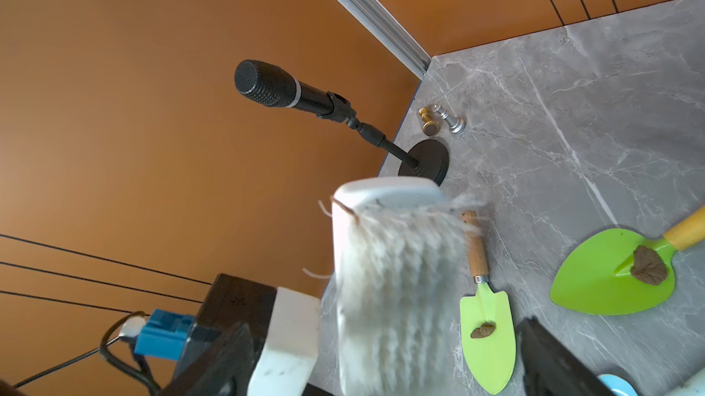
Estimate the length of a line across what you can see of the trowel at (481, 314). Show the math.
Physical size ≈ 6.4 cm
Opposite edges: (460, 316), (510, 313)
Apparent size = sqrt((510 - 460)^2 + (316 - 313)^2) = 50 px
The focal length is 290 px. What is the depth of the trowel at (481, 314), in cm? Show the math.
Distance = focal length * physical size / apparent size = 290 * 6.4 / 50 = 37.1 cm
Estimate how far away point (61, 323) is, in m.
0.46
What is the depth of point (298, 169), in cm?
62.9
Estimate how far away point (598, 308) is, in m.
0.28
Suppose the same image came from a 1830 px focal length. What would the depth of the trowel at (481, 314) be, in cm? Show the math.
Distance = focal length * physical size / apparent size = 1830 * 6.4 / 50 = 234.2 cm
